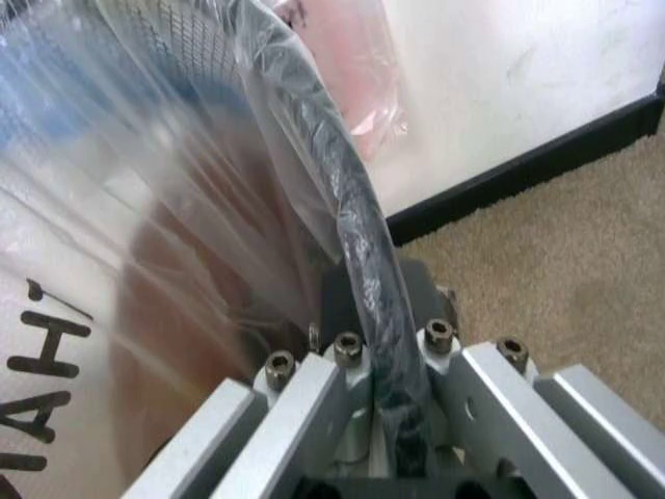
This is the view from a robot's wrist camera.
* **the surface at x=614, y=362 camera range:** 36 centimeters
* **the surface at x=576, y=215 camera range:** 44 centimeters
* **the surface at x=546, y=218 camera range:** 46 centimeters
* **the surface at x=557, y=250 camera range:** 43 centimeters
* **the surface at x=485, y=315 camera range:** 43 centimeters
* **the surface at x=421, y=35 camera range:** 35 centimeters
